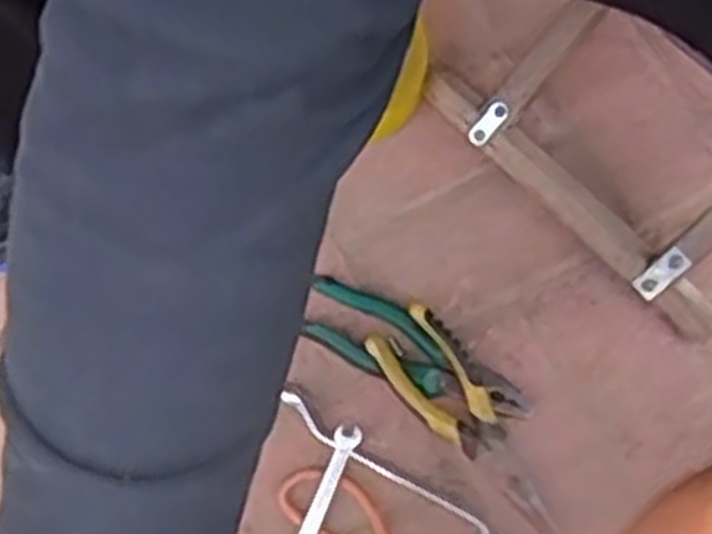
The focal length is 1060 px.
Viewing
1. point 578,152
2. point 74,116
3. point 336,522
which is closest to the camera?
point 74,116

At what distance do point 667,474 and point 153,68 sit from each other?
58.8 cm

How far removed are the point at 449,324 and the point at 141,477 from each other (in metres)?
0.472

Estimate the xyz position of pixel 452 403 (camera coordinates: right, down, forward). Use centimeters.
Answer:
(7.0, 10.0, 78.1)

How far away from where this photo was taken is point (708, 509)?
1.071 ft

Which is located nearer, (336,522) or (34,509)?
(34,509)

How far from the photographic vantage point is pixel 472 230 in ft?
2.740

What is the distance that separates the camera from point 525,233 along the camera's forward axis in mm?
829

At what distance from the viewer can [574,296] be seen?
0.812 meters

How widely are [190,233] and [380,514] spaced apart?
1.584ft

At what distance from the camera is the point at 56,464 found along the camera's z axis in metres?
0.363

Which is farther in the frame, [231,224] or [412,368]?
[412,368]

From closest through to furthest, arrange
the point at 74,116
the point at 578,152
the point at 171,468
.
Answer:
1. the point at 74,116
2. the point at 171,468
3. the point at 578,152

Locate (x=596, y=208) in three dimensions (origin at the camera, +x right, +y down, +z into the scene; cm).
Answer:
(18.2, -4.5, 81.3)

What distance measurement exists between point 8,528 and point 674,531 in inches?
9.24

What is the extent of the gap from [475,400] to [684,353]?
0.163 m

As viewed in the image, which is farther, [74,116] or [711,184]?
[711,184]

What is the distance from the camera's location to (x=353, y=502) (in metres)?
0.774

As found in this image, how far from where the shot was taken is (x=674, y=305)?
2.634 feet

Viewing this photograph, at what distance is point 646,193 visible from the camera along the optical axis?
0.843 metres

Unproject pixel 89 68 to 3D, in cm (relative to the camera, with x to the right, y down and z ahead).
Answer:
(-8.1, -6.0, 31.7)

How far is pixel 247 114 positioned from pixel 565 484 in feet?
1.745

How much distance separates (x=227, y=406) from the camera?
372mm
